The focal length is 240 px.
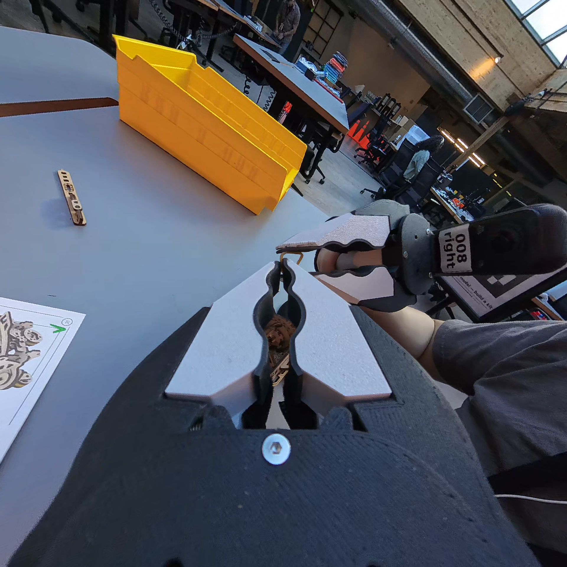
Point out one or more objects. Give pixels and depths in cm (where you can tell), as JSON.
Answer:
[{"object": "printed sheet", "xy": [30, 353], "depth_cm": 16.5}, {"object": "thin tan rubber band", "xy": [291, 254]}, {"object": "grey table", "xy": [153, 230], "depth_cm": 28.8}, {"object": "loose wooden strip", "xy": [71, 198], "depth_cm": 24.1}, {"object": "yellow bin", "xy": [199, 128], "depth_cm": 35.8}]

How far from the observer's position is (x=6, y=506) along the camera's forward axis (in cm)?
12.5

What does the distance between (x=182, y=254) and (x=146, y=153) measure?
20.5cm

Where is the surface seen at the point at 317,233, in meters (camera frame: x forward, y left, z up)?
(0.165, -0.023, 0.035)

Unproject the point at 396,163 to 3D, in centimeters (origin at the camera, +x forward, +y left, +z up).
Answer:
(372.3, -177.2, 188.3)

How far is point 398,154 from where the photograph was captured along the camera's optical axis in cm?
370.3

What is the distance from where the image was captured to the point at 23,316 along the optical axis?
0.575 feet

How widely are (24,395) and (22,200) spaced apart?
0.18 meters

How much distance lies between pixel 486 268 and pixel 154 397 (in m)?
0.23

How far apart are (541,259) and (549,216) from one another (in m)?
0.03

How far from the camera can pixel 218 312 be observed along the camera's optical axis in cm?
9.3

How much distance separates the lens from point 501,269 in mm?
171

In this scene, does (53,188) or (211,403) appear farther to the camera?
(53,188)

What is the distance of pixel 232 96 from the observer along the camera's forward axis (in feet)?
1.62

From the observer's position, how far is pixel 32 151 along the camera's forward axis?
0.26m

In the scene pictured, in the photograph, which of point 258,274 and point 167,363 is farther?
point 258,274

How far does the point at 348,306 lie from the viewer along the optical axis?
0.10 meters

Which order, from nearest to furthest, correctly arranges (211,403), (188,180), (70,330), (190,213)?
(211,403) → (70,330) → (190,213) → (188,180)
